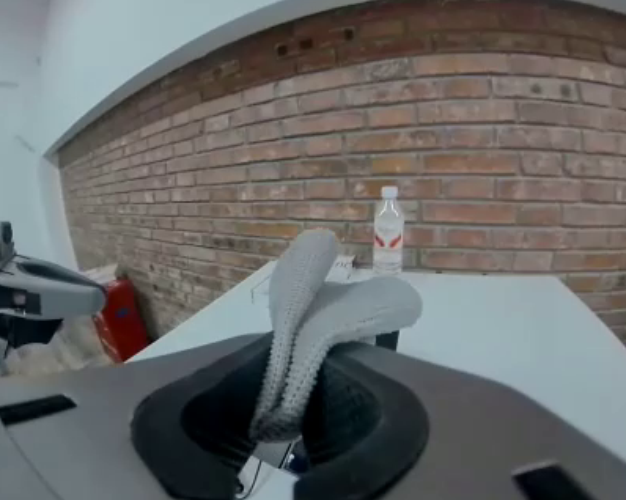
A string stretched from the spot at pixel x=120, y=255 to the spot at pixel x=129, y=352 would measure 583 millimetres.
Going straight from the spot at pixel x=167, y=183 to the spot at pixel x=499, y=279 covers 1164 millimetres.
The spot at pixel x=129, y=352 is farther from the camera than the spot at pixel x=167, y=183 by 258 millimetres.
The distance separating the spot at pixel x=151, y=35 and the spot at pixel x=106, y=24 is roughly 490 millimetres.
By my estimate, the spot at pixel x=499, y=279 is 527 millimetres from the camera.
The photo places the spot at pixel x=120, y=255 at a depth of 1186 millimetres.
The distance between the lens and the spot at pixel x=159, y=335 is 1268 millimetres.
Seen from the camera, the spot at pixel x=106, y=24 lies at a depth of 537 millimetres.
